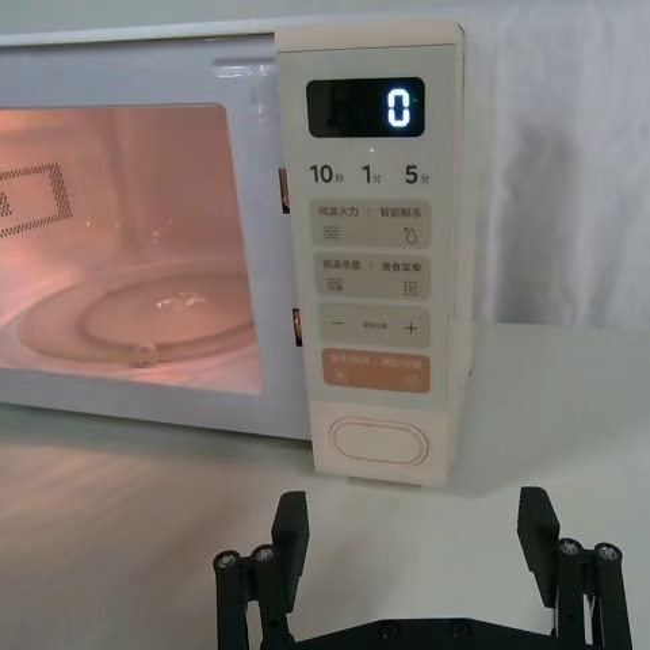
Sanity check: how long is the orange key really?
a. 0.5 inches
b. 2.3 inches
c. 1.1 inches
d. 4.8 inches
b
What is the distance between the camera and the orange key?
a. 40.3 inches
b. 11.3 inches
c. 21.3 inches
d. 76.1 inches
b
